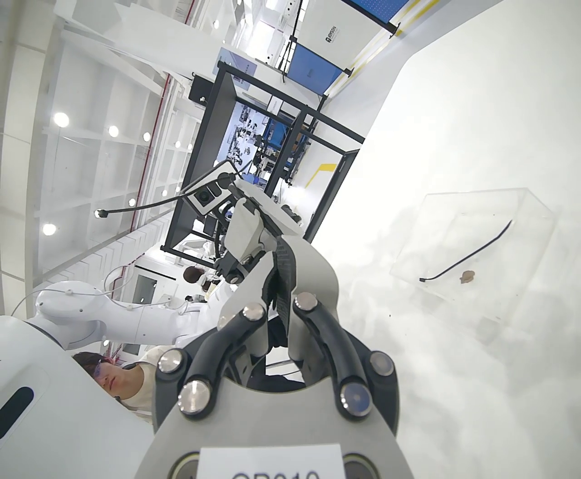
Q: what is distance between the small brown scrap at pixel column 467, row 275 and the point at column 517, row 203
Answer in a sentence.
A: Taking depth into account, the small brown scrap at pixel column 467, row 275 and the point at column 517, row 203 are 0.076 meters apart.
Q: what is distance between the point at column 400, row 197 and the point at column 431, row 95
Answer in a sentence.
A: Taking depth into account, the point at column 400, row 197 and the point at column 431, row 95 are 0.186 meters apart.
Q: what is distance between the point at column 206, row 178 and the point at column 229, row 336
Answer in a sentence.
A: Taking depth into account, the point at column 206, row 178 and the point at column 229, row 336 are 0.189 meters apart.
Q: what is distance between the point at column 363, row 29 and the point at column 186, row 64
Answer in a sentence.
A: Taking depth into account, the point at column 363, row 29 and the point at column 186, row 64 are 1.892 meters apart.
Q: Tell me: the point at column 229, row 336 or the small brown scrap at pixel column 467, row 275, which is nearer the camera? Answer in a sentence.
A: Between the point at column 229, row 336 and the small brown scrap at pixel column 467, row 275, the one closer to the camera is the point at column 229, row 336.
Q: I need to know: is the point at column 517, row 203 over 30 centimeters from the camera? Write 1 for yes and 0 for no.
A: 0
